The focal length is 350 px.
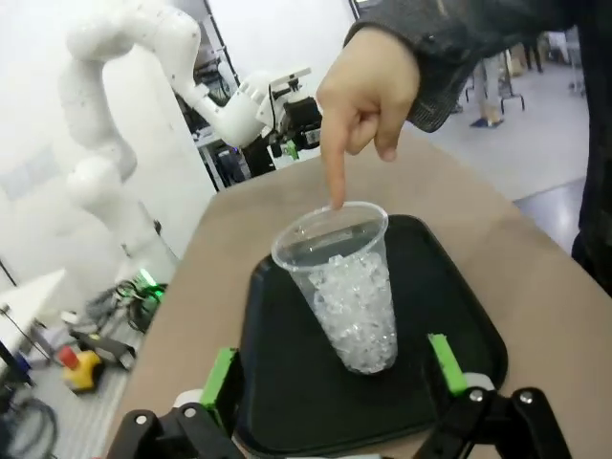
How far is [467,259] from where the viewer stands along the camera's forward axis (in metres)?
0.369

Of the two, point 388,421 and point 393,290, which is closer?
point 388,421

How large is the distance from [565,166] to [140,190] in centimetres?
299.6

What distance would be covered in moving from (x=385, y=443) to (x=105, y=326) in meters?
0.769

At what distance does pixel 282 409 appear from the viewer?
28.8 cm

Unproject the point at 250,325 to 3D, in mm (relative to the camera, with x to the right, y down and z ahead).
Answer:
(-58, 100, 398)

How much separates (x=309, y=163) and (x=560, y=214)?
5.798 ft

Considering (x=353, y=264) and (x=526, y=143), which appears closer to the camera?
(x=353, y=264)

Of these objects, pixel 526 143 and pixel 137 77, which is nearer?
pixel 137 77

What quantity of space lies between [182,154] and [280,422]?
180.3 cm

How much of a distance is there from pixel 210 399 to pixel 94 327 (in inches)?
33.66

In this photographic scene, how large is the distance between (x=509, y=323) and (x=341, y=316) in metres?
0.165

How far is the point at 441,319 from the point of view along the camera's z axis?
1.021 ft

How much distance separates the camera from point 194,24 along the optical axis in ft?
2.008

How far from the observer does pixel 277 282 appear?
46.9 cm

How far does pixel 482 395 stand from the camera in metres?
0.086

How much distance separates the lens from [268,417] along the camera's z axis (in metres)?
0.286

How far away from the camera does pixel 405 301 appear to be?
0.353 m

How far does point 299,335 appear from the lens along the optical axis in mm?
366

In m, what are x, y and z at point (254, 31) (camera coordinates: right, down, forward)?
(-0.301, -1.405, 2.038)

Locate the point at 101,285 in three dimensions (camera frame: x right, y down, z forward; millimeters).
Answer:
(-1408, 318, 2198)

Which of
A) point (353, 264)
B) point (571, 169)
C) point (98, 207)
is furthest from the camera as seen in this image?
point (571, 169)

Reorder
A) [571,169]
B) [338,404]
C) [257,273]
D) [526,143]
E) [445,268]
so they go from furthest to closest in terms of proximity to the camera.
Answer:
[526,143]
[571,169]
[257,273]
[445,268]
[338,404]
